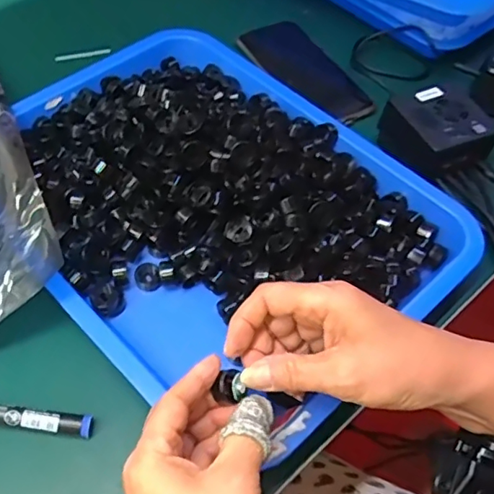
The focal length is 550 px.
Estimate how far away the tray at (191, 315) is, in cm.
45.4
